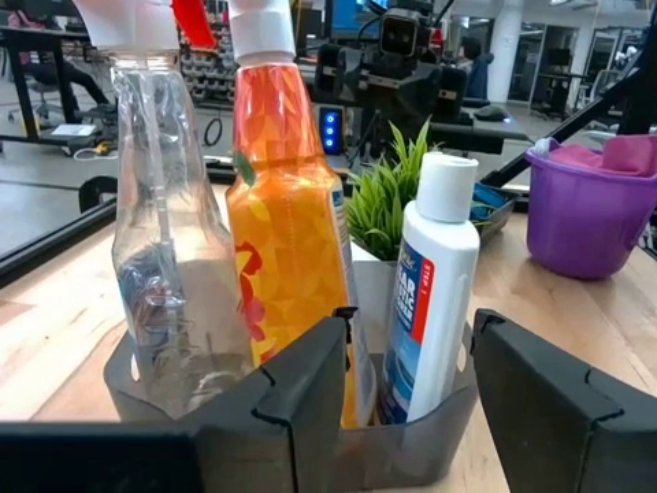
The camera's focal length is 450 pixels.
Does moving the purple bucket at x=589, y=218 to where the white trigger is mean moving it farther from the camera or closer to the camera?
[1] closer
[2] farther
[1]
With the white-capped bottle as the goal, is the required motion of the white trigger to the left or to the right in the image?
[1] left
[2] right
[2]
How does the white-capped bottle compare with the purple bucket at x=589, y=218 in distance from the camera? Choose closer or farther.
[1] farther
[2] closer
[2]
quick one: in the image, would the purple bucket at x=589, y=218 go down or up to get to the white trigger?
[1] down
[2] up
[2]
In the image, should the white-capped bottle move up or down to reach the white trigger?
[1] down
[2] up
[2]
Someone wants to drag the white trigger to the purple bucket at x=589, y=218. Do they drag it right or left in the picture?
[1] right
[2] left
[1]
